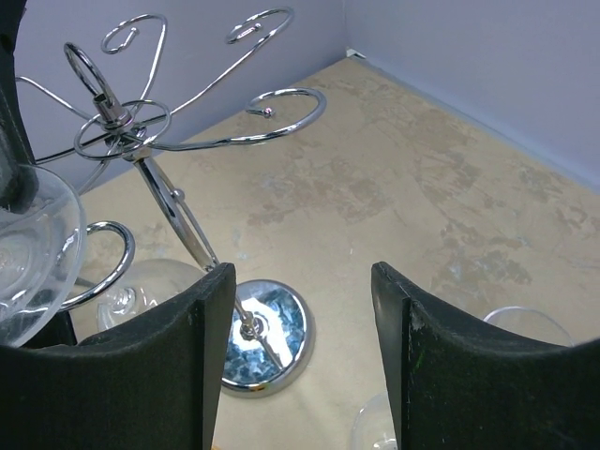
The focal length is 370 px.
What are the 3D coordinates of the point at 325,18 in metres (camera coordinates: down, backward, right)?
(-0.461, -0.795, 0.042)

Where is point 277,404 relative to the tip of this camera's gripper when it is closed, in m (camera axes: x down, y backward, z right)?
(0.180, -0.261, -0.031)

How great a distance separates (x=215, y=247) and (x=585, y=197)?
541 mm

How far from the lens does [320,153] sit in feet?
2.142

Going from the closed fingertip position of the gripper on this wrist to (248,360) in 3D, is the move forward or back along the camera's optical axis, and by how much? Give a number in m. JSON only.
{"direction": "forward", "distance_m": 0.276}

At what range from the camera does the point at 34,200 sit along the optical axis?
0.127m

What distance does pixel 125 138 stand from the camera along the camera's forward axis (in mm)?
206

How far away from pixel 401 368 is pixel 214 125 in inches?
28.83

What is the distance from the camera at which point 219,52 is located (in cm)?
70.8

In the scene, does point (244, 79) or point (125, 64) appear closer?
point (125, 64)

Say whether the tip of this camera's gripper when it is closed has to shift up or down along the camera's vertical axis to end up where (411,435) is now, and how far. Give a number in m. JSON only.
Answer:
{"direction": "down", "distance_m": 0.038}

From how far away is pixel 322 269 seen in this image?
0.508 meters

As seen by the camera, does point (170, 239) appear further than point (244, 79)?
No

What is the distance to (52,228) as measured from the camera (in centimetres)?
12.1

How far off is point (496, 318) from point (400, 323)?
1.282ft

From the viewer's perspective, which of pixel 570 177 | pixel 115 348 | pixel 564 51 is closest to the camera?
pixel 115 348

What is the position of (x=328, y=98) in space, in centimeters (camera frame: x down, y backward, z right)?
(-26.7, -74.9, 4.5)

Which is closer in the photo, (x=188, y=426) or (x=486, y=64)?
(x=188, y=426)

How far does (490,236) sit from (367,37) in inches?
21.14

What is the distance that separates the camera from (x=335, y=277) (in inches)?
19.58

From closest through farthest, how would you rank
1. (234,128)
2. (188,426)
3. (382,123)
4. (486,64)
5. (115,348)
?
(115,348), (188,426), (486,64), (382,123), (234,128)

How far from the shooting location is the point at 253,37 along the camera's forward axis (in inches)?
28.67

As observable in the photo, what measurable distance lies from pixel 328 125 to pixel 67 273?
631 mm

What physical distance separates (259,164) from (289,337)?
33.7cm

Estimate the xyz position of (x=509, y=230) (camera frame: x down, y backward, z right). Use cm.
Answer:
(0.0, -50.1, 27.8)

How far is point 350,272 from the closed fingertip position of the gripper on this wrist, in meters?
0.356

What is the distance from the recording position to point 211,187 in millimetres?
640
